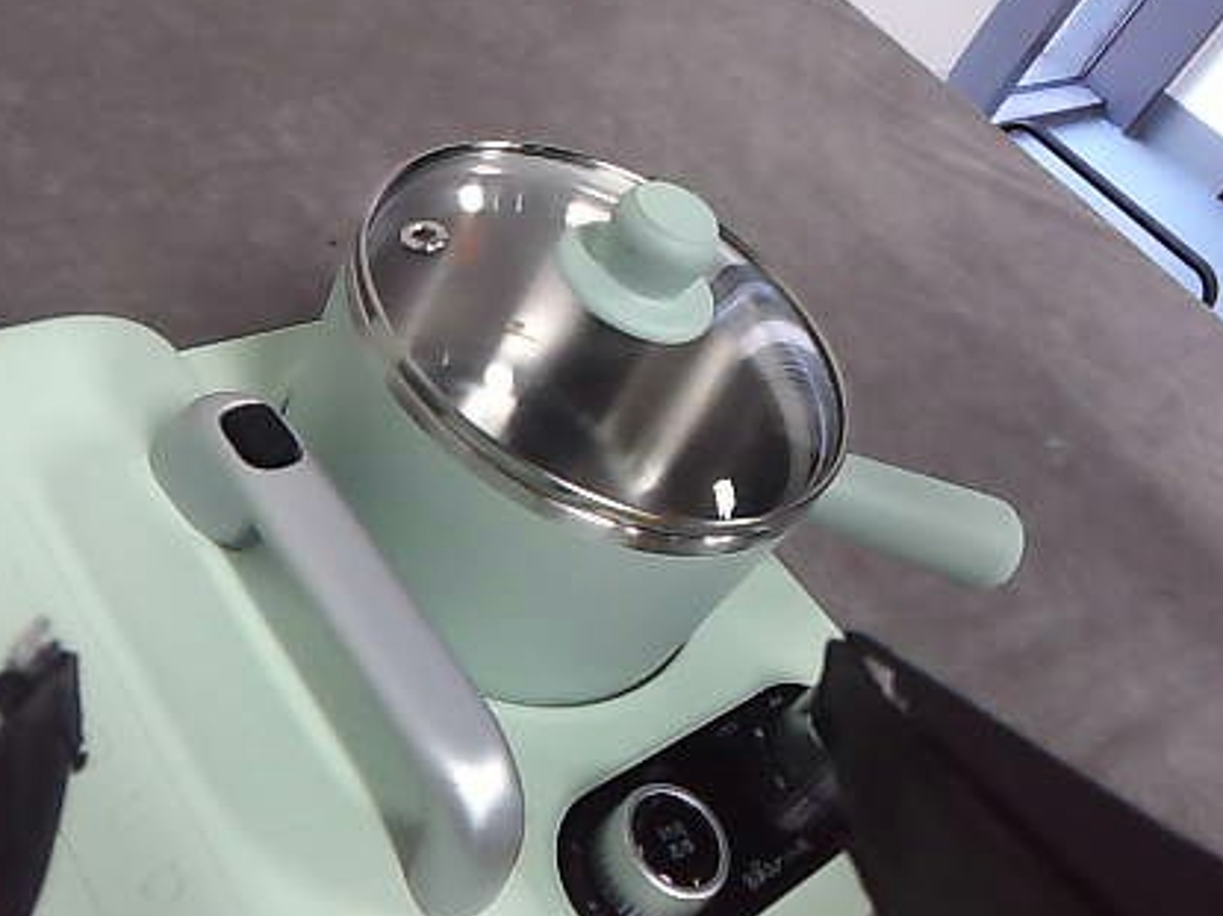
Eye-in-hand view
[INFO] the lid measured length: 15.4 cm
